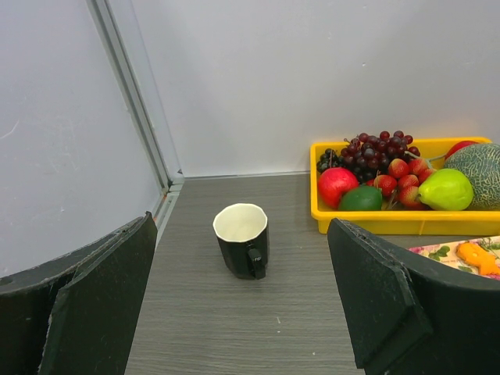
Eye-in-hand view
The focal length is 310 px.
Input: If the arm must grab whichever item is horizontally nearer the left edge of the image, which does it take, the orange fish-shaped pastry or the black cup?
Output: The black cup.
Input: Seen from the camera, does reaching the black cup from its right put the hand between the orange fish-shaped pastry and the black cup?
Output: Yes.
